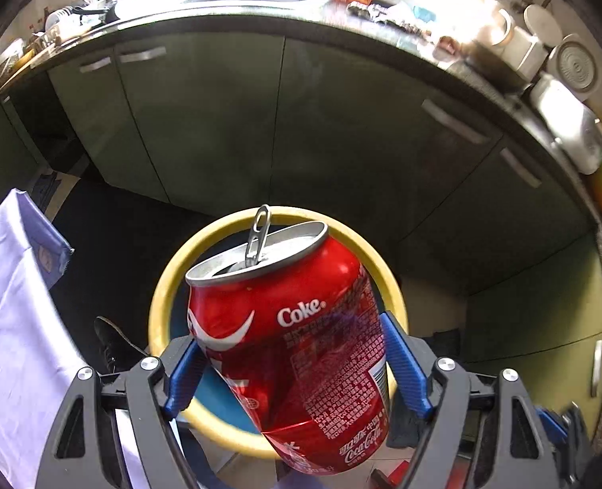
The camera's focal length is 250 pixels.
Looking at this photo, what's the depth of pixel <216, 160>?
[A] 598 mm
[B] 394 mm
[A] 598 mm
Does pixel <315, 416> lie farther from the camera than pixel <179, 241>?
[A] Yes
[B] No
[B] No
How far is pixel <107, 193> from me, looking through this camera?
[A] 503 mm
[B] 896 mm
[B] 896 mm
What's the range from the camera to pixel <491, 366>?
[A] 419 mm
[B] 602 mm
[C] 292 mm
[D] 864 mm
[B] 602 mm
